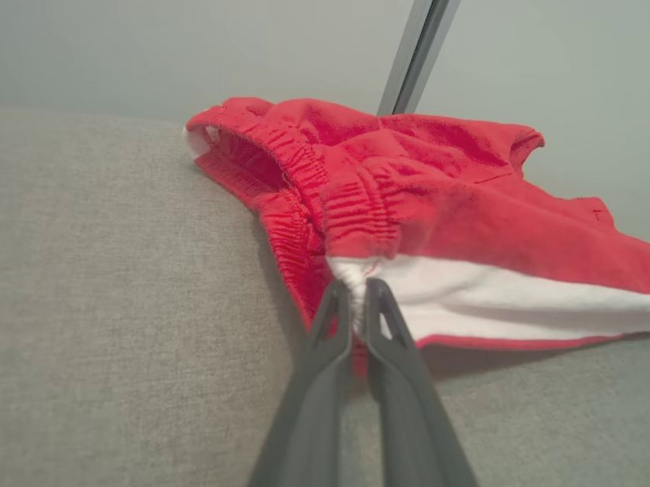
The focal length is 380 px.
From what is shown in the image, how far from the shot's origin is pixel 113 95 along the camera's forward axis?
51.1 centimetres

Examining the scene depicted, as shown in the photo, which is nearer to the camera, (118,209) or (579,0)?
(118,209)

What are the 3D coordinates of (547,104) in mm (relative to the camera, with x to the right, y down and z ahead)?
(423, -265, 687)

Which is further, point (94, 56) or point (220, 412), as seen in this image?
point (94, 56)

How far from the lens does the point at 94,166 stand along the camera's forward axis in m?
0.211

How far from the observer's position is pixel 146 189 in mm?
203

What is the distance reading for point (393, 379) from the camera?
72 mm

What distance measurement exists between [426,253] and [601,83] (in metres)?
0.803

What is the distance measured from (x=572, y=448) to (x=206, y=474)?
0.136 metres

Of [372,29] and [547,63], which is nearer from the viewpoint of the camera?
[372,29]

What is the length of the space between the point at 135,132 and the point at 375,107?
442 mm

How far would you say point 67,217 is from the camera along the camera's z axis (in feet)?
0.569

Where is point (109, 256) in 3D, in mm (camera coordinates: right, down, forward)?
(-85, 5, 160)

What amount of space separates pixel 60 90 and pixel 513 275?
22.08 inches

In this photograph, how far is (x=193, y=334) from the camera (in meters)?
0.140

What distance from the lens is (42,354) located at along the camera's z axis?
0.123 meters

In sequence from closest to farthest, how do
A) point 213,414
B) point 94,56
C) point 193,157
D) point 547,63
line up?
point 213,414, point 193,157, point 94,56, point 547,63

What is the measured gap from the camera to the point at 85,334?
13.1cm

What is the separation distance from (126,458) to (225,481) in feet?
0.091

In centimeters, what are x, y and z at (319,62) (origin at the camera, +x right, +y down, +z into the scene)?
(-0.5, -25.4, 54.8)

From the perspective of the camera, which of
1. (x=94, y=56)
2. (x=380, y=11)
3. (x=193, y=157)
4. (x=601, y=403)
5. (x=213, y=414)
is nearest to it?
(x=213, y=414)

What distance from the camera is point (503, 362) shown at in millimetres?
161
